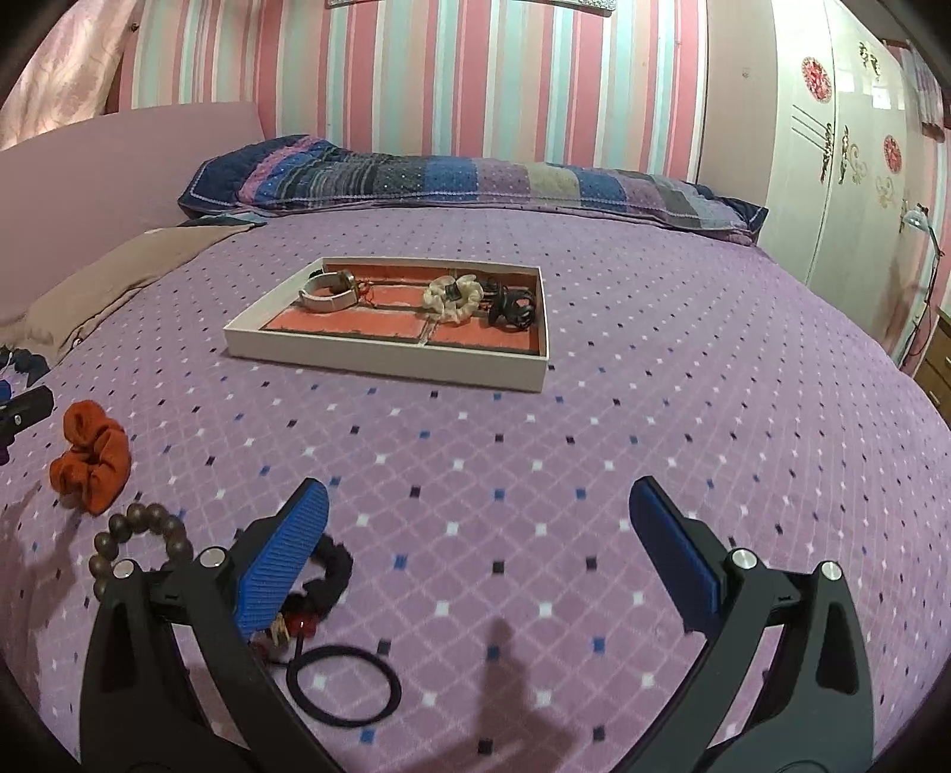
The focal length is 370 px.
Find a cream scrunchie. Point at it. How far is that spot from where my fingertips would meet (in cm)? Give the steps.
Where the fingertips would meet: at (477, 480), depth ≈ 12.9 cm
Cream scrunchie: at (460, 310), depth ≈ 40.6 cm
Forward = object depth - fingertip depth = 40.6 - 12.9 = 27.7 cm
Right of the fingertips ≈ -1.6 cm
Down from the fingertips ≈ -11.3 cm
Distance = √(forward² + right² + down²) = √(27.7² + (-1.6)² + (-11.3)²) = 30.0 cm
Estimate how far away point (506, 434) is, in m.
0.273
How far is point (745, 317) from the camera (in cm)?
50.2
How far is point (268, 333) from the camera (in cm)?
31.8
